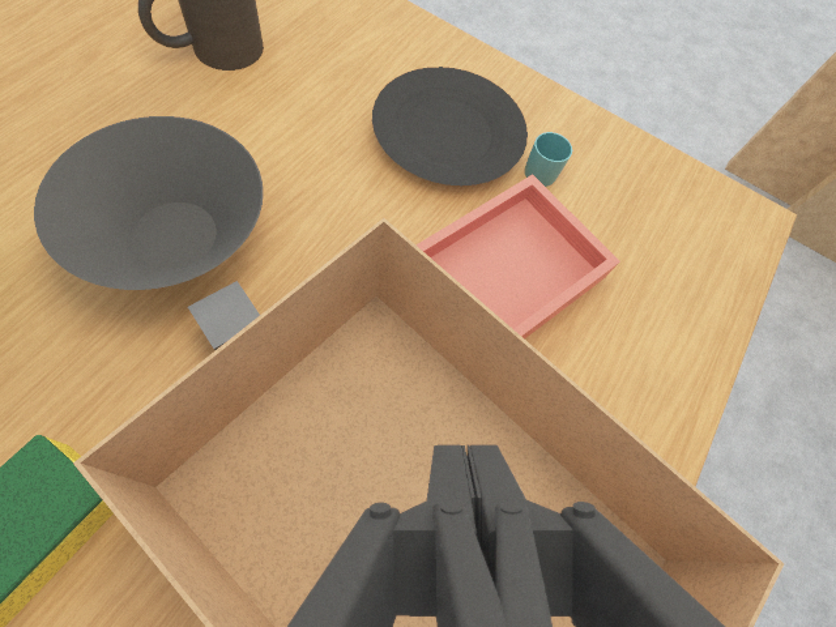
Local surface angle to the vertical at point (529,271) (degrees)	90
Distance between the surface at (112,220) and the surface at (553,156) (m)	0.376
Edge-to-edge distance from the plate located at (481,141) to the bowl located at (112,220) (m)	0.119
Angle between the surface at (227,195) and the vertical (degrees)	42
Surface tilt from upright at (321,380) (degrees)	90
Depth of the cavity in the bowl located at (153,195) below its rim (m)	0.049
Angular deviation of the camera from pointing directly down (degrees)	26
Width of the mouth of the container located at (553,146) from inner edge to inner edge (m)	0.032
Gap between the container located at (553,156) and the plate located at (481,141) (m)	0.005
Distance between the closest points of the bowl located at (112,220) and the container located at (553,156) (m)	0.234
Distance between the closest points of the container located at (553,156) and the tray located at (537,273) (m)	0.016
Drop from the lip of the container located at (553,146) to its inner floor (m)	0.032
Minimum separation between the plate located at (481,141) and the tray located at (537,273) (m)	0.020
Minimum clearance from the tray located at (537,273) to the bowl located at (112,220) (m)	0.101
